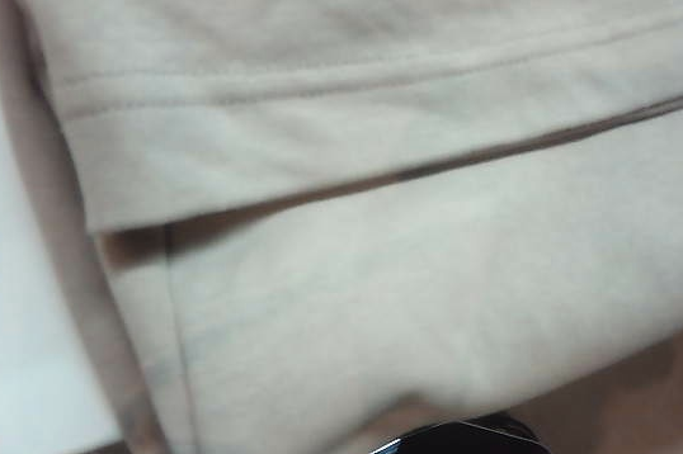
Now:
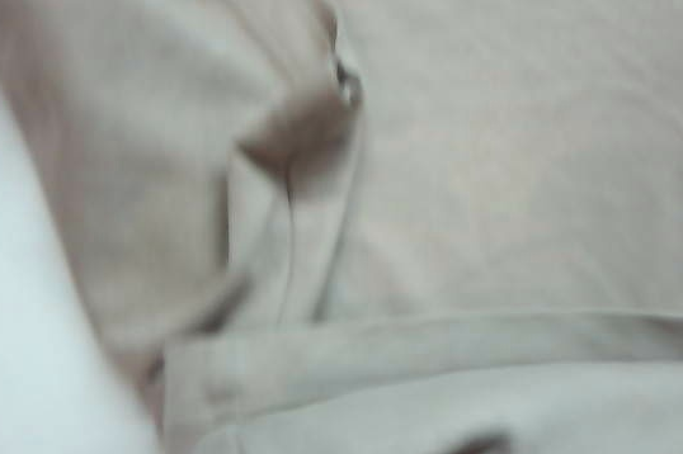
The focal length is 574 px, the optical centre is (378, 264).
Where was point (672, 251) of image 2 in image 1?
out of view
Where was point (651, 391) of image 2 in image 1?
out of view
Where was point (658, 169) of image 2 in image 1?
out of view
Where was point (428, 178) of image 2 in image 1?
out of view
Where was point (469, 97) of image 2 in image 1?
out of view
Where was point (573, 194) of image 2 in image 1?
out of view
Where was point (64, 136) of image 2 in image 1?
out of view
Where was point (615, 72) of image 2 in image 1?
out of view
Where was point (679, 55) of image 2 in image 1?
out of view
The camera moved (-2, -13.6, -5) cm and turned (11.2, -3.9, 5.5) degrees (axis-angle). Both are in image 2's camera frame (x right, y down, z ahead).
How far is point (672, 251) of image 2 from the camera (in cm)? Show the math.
Match in image 1: out of view, so can't triangulate
Depth by eye ~ 24.7 cm
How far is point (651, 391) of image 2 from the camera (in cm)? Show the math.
Match in image 1: out of view, so can't triangulate
Depth by eye ~ 19.8 cm
